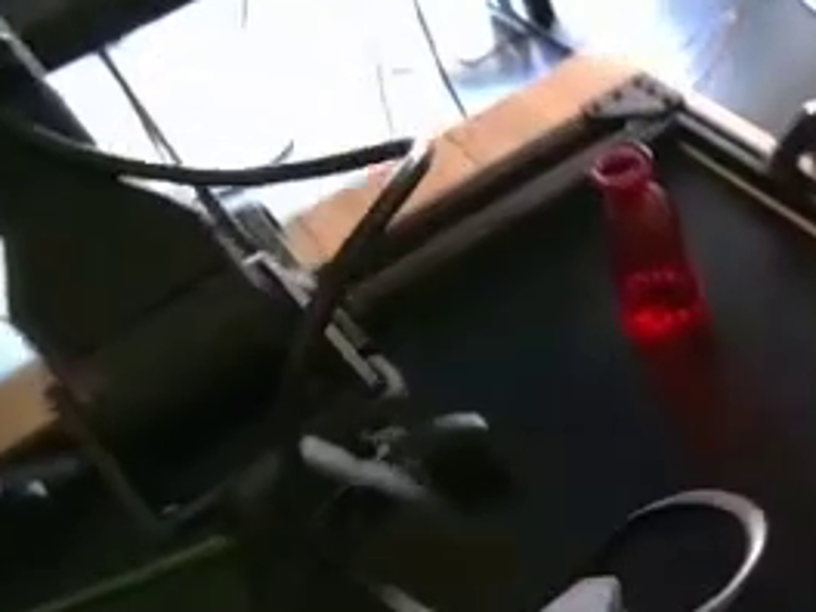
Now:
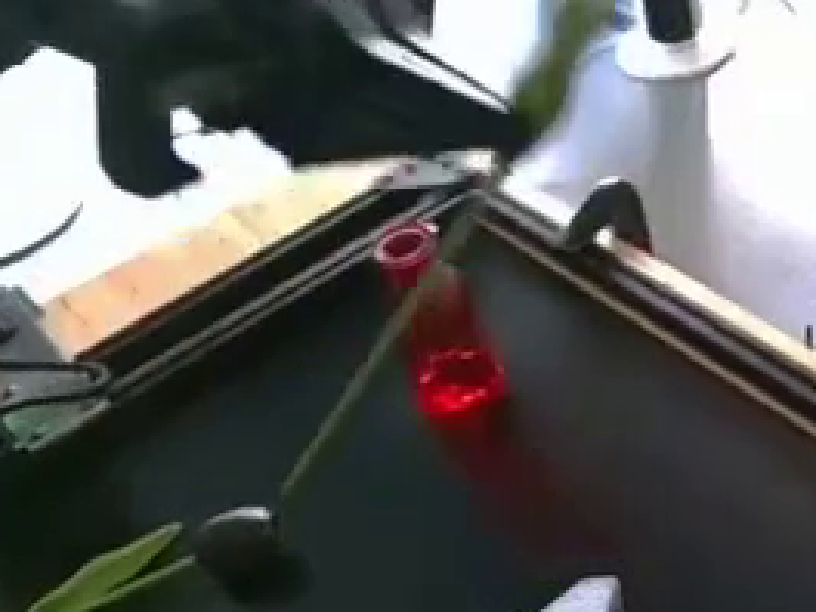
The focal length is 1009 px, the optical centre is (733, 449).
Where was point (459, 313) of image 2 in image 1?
[667, 235]
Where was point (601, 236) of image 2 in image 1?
[802, 162]
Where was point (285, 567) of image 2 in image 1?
[496, 476]
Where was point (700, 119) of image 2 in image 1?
out of view
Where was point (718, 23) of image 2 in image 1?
out of view
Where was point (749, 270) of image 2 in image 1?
out of view
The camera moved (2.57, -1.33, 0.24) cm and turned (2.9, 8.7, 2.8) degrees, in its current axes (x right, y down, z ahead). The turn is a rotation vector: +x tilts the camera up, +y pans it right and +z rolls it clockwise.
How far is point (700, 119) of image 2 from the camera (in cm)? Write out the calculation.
In image 1: out of view, so can't triangulate
Estimated depth ≈ 246.5 cm
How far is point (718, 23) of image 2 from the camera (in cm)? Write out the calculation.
In image 1: out of view, so can't triangulate
Estimated depth ≈ 275.8 cm
